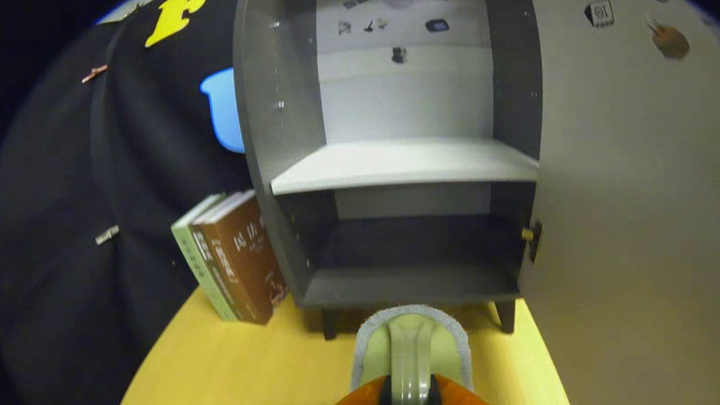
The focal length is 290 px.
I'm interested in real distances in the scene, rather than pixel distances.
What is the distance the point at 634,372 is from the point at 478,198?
1.789 feet

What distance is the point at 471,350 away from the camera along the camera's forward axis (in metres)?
0.404

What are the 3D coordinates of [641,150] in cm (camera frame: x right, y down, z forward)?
(19.3, -5.9, 13.6)

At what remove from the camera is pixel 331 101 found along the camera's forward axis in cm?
56.8

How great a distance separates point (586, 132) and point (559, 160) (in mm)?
64

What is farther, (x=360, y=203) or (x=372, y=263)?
(x=360, y=203)

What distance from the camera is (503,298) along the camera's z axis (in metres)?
0.374

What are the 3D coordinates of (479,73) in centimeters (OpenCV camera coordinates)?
(21.5, -30.8, 49.9)

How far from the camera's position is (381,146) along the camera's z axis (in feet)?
1.667

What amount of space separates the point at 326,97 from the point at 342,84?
4.3 centimetres

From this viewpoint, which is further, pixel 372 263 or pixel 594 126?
pixel 372 263

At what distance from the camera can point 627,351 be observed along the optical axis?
0.412ft

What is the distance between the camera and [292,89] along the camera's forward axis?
0.441 meters

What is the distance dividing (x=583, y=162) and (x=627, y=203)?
0.250ft

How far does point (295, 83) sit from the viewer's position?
17.76 inches

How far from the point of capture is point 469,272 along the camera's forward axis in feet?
1.421

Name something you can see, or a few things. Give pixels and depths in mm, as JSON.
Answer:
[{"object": "grey cabinet", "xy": [279, 105], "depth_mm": 403}, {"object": "yellow table", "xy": [225, 392], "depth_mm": 375}, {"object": "white shelf", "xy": [405, 163], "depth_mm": 380}]

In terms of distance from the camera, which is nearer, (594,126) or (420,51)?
(594,126)
